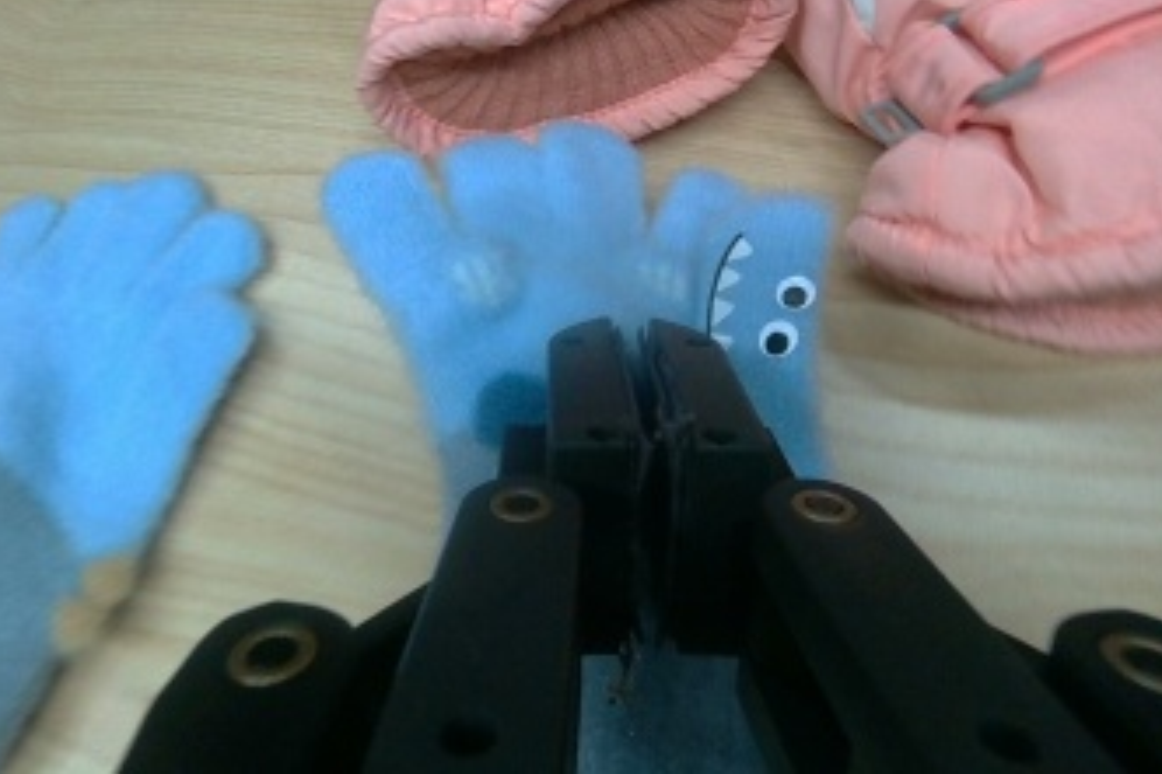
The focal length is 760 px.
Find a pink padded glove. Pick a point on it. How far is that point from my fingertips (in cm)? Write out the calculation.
Where the fingertips would meet: at (611, 411), depth ≈ 11.2 cm
Pink padded glove: at (607, 29), depth ≈ 16.9 cm
Forward = object depth - fingertip depth = 16.9 - 11.2 = 5.7 cm
Right of the fingertips ≈ 0.4 cm
Down from the fingertips ≈ -8.1 cm
Straight-line distance = √(forward² + right² + down²) = √(5.7² + 0.4² + (-8.1)²) = 9.9 cm
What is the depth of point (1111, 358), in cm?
15.3
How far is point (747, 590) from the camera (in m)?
0.077
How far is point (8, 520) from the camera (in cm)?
15.0
